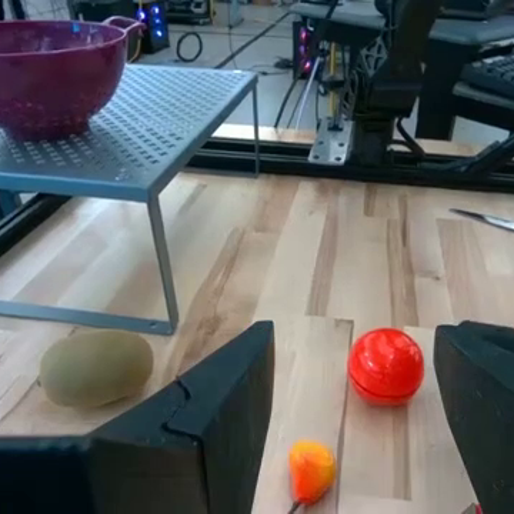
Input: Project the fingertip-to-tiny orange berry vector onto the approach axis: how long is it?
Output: 4.4 in.
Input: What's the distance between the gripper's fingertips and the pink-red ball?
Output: 8.4 in.
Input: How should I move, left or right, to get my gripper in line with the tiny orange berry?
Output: Left.
